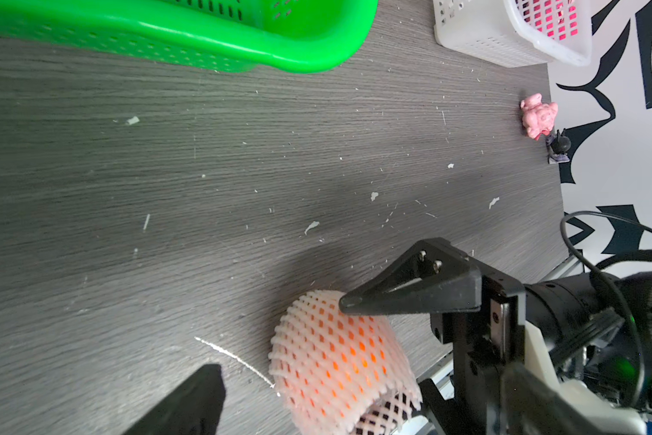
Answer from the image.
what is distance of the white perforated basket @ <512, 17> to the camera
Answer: 26.3 cm
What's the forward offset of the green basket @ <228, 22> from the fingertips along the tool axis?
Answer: 7.4 cm
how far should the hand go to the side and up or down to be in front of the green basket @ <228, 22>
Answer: left by 5.1 cm, then up by 10.1 cm
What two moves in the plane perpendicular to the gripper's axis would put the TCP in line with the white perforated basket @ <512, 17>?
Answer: right by 14.3 cm, then up by 12.2 cm
